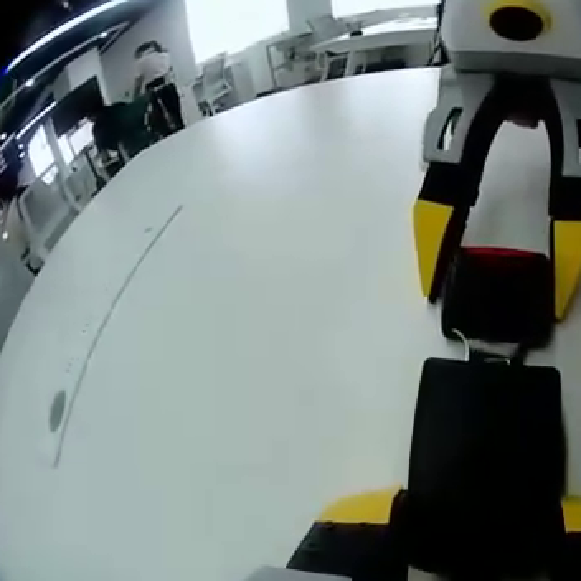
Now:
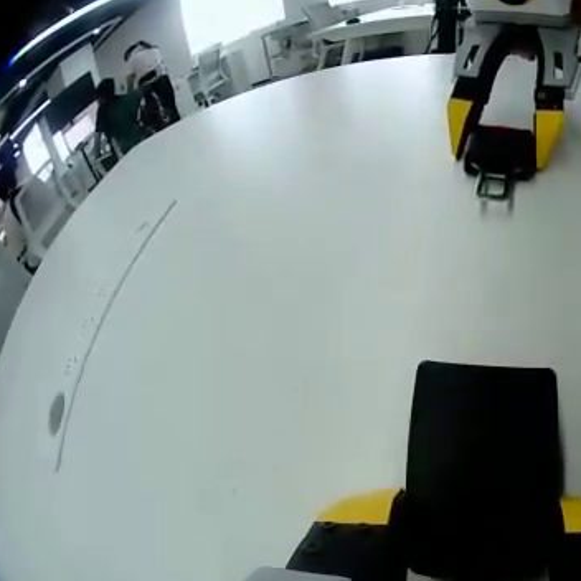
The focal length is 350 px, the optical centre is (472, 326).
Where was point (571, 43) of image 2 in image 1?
moved
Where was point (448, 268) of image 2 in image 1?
hidden
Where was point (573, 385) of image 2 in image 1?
[577, 385]
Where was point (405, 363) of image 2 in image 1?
[408, 362]
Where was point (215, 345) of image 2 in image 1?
[218, 348]
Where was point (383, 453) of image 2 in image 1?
[385, 453]
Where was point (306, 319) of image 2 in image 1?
[309, 323]
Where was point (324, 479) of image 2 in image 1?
[325, 479]
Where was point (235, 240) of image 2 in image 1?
[239, 246]
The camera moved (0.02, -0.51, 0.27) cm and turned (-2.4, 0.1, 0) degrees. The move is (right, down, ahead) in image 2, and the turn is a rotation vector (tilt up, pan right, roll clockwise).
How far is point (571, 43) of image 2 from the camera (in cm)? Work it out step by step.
Same point in image 1: it moved, so can't triangulate
Estimated depth ≈ 19.3 cm
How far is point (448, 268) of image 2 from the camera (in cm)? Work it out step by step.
Same point in image 1: hidden, so can't triangulate
Estimated depth ≈ 18.6 cm
